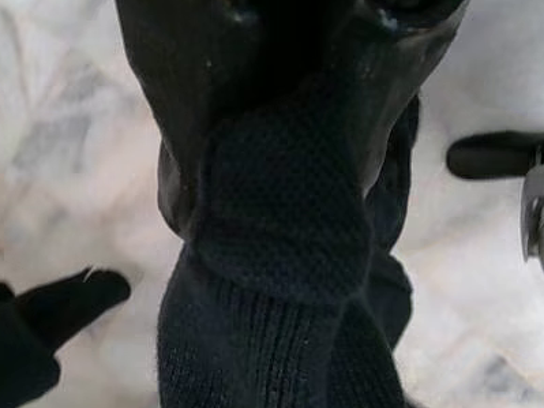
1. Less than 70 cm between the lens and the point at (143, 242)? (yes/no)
no
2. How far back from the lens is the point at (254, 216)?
5.9 cm
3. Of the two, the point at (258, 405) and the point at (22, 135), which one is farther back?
the point at (22, 135)
